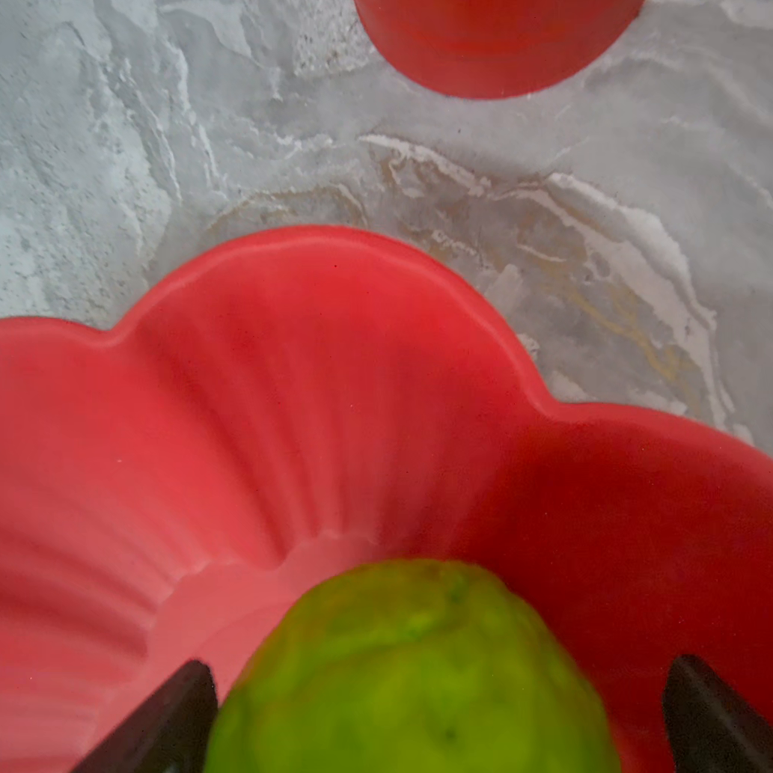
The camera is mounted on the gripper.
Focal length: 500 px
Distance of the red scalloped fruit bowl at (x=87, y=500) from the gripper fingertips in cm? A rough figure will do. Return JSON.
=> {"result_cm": 9}
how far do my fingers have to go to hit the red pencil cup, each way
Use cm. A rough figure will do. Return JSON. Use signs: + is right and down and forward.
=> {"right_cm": 1, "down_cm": -11, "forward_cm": 9}
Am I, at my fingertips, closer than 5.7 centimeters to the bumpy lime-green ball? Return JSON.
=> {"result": true}
